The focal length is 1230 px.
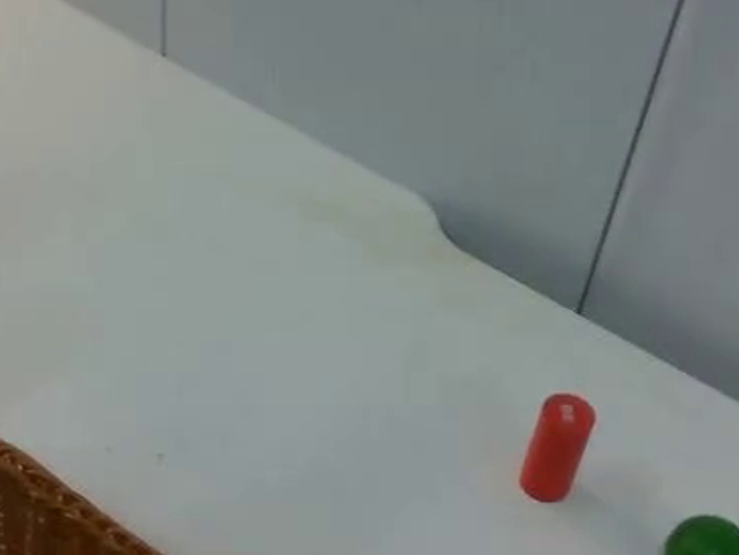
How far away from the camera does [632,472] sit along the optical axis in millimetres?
729

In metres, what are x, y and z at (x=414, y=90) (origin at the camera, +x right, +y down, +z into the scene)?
(0.031, -0.130, 0.870)

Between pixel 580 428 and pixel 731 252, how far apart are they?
0.180 metres

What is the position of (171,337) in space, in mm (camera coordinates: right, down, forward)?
(-125, 37, 769)

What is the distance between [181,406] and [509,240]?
11.10 inches

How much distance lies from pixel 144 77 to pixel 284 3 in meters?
0.150

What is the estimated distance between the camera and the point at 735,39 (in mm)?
708

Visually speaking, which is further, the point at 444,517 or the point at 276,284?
the point at 276,284

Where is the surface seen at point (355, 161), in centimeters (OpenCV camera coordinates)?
(-1.1, -8.8, 93.7)

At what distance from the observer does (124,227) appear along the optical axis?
0.846 meters

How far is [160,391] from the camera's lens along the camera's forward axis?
0.732 m

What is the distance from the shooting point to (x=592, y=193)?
2.692ft

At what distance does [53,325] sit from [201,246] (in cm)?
12.4

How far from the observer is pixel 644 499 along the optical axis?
0.715 meters

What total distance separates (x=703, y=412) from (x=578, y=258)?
140mm

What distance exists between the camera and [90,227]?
841mm

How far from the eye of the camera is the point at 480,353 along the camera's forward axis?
791 millimetres

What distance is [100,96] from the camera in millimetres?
964

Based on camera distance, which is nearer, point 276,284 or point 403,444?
point 403,444

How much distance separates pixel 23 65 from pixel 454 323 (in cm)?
42.4

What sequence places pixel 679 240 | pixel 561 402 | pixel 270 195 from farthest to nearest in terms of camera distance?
pixel 270 195
pixel 679 240
pixel 561 402

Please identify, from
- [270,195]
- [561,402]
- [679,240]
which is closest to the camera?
[561,402]

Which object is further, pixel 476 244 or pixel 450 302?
pixel 476 244
